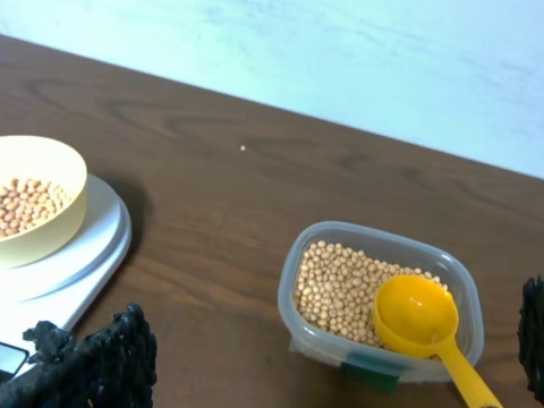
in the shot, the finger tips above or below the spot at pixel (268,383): above
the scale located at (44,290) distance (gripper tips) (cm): 27.9
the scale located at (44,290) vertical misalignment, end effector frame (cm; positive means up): -10.4
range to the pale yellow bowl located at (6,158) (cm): 31.0
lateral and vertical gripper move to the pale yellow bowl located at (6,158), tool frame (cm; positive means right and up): [-27.2, -2.4]
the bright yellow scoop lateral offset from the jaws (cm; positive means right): 7.0
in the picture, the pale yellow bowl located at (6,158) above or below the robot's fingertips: above
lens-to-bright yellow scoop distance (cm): 29.0
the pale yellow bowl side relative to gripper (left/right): left
